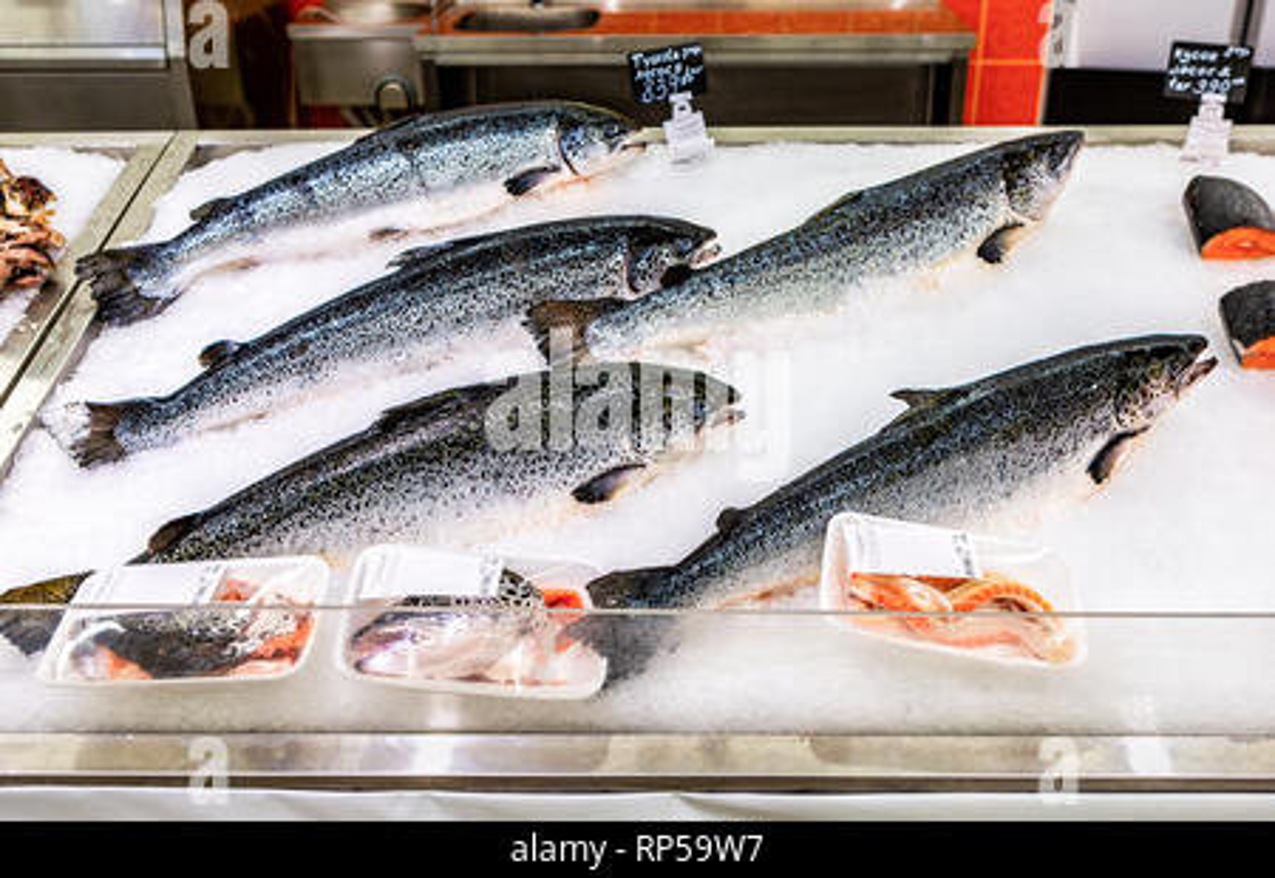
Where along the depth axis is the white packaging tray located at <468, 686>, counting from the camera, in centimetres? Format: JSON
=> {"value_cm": 141.3}
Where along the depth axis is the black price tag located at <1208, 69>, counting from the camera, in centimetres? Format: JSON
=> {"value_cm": 213.0}
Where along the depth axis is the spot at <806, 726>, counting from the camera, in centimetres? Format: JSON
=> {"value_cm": 140.7}
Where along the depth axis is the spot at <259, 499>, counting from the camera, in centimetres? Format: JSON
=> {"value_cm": 158.3}
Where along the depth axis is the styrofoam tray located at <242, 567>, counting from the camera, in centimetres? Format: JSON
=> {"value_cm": 150.5}
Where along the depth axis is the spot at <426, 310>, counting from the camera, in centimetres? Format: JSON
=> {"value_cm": 179.7}
